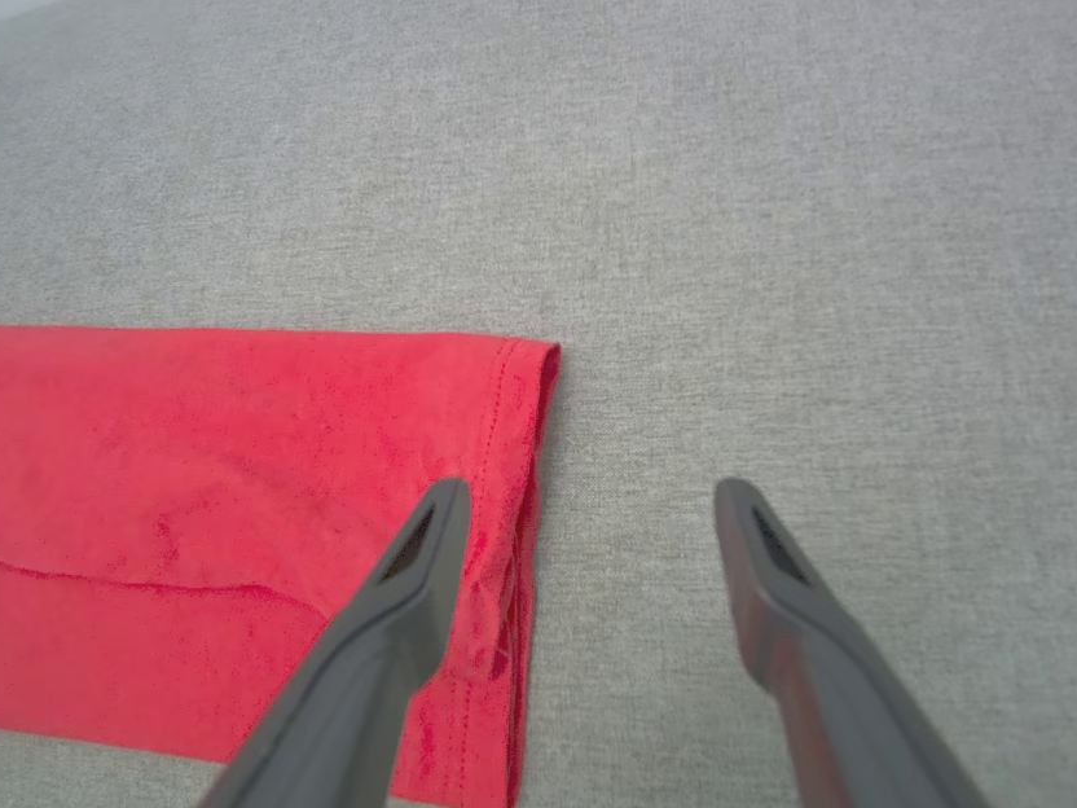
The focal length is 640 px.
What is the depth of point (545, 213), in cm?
23.2
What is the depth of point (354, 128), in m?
0.267
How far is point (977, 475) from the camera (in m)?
0.181
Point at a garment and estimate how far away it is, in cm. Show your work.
Pixel: (145, 505)
Opposite edges: (120, 747), (159, 329)
Size in pixels = √((159 - 120)² + (747 - 329)²) = 420 px
Physical size ≈ 14.7 cm
Distance = focal length × physical size / size in pixels = 640 × 14.7 / 420 = 22.4 cm
